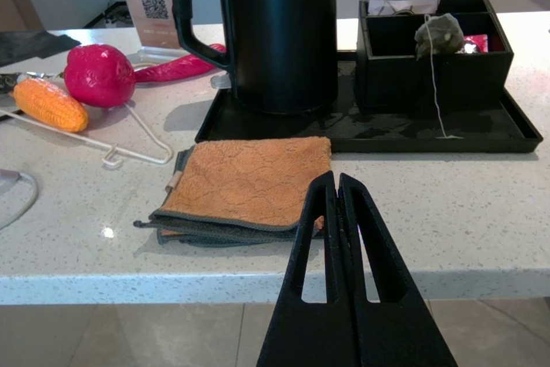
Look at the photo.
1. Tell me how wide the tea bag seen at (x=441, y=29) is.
About 49mm.
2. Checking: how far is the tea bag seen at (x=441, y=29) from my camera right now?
Roughly 402mm.
